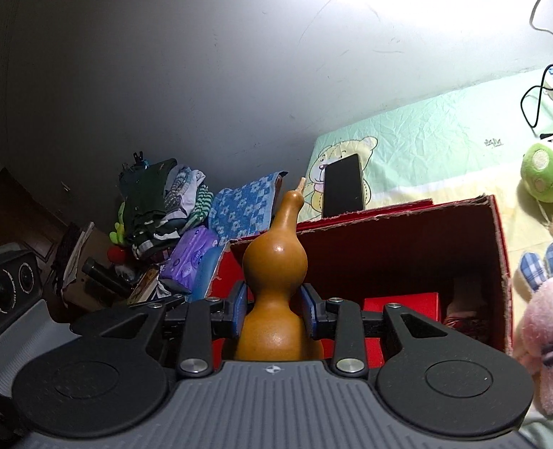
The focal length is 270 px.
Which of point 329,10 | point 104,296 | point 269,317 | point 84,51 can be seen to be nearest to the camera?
point 269,317

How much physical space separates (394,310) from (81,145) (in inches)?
42.88

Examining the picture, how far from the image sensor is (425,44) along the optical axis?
334 millimetres

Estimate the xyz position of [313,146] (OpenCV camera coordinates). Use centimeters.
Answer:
(8.4, -17.8, 58.9)

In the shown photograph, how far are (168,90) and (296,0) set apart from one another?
365 millimetres

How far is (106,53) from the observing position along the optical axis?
0.476 metres

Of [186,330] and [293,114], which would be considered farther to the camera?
[293,114]

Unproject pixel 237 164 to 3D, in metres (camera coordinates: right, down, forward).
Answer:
(-0.102, -0.160, 0.695)

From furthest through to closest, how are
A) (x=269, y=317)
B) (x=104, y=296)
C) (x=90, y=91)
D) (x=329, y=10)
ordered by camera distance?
(x=104, y=296), (x=90, y=91), (x=329, y=10), (x=269, y=317)

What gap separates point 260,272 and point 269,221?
378 millimetres

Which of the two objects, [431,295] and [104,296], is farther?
[104,296]

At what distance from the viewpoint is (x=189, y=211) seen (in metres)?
0.607

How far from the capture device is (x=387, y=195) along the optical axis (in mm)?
345

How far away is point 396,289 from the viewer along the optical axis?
9.68 inches

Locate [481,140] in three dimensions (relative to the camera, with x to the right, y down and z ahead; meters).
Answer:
(0.290, -0.119, 0.285)

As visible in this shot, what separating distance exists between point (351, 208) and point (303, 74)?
0.933 ft

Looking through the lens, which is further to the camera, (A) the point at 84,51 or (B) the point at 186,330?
(A) the point at 84,51

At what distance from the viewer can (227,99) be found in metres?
0.543

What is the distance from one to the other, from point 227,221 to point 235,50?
37.1 centimetres

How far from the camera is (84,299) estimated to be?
80.2 centimetres

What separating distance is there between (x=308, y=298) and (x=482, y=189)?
0.915ft

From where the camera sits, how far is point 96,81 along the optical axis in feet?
1.799

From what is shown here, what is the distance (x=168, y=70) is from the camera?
0.503 m
